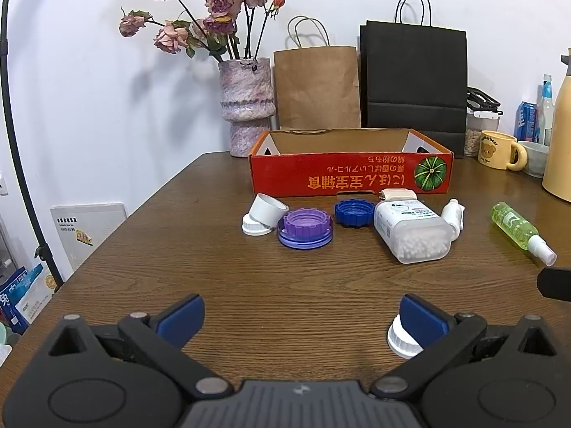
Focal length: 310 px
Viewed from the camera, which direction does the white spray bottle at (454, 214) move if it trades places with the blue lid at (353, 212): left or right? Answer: Left.
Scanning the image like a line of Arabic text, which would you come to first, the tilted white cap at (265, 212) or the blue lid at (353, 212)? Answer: The blue lid.
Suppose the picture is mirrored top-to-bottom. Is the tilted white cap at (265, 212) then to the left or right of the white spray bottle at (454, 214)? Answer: Left.
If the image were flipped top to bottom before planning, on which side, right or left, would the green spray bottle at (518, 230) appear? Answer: Right.
